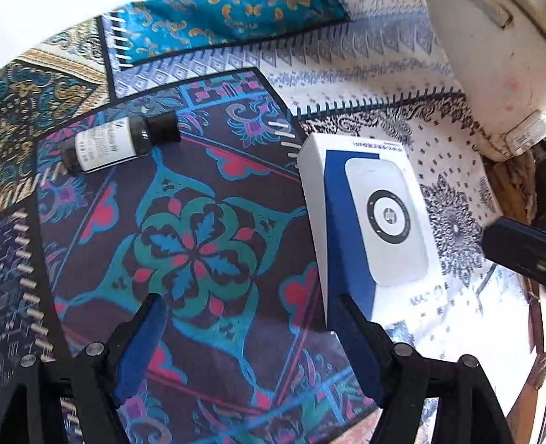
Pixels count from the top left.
distance the box located at (369, 228) to the small dark bottle located at (119, 145): 0.15 meters
the box located at (369, 228) depth value: 0.13 meters
the surface at (450, 111) depth beyond the small dark bottle located at (119, 145): 0.09 meters
